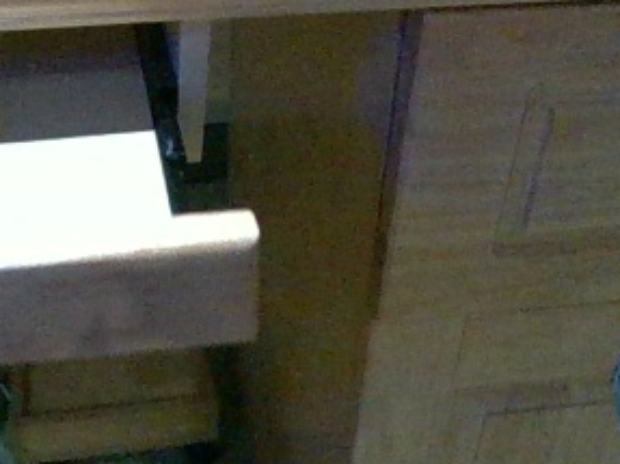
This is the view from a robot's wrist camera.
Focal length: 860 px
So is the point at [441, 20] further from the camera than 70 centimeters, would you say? No.
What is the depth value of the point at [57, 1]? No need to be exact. Close to 35 centimeters.
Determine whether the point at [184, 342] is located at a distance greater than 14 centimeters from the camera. Yes.
